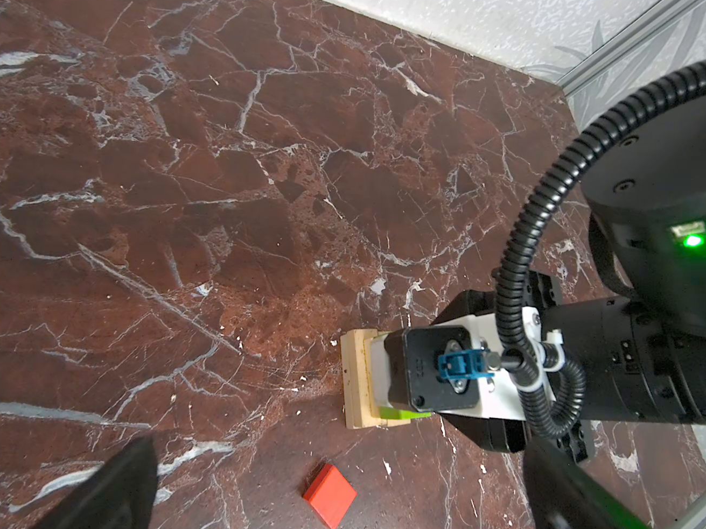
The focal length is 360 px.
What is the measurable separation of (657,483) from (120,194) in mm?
736

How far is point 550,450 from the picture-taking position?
0.087 m

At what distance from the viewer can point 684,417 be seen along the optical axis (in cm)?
16.2

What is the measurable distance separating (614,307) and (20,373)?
0.347 m

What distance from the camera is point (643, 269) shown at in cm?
13.1

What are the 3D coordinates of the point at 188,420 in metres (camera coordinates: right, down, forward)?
(-0.121, 0.107, 0.267)

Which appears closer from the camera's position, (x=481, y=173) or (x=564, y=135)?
(x=481, y=173)

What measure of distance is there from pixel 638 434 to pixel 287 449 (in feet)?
1.729

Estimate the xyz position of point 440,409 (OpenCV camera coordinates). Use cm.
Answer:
(4.7, 7.3, 20.0)

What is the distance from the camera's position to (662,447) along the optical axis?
1.814 ft

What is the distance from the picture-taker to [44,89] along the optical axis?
0.280 metres

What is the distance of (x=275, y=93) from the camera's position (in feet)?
1.285

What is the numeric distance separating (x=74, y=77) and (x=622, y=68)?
0.900 meters

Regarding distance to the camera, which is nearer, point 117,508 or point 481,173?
point 117,508

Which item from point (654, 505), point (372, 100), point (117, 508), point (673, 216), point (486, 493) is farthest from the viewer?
point (654, 505)

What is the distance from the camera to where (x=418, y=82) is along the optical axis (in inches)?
20.64

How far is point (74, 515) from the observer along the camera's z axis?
0.068 metres

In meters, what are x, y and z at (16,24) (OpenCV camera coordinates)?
(-0.274, -0.184, 0.283)

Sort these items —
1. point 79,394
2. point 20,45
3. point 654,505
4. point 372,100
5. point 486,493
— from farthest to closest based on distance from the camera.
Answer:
1. point 654,505
2. point 372,100
3. point 486,493
4. point 20,45
5. point 79,394

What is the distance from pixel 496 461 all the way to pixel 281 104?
0.428 meters

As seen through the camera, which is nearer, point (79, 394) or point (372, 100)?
point (79, 394)

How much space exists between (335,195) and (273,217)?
0.256 ft

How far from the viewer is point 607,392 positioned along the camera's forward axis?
17.6 centimetres
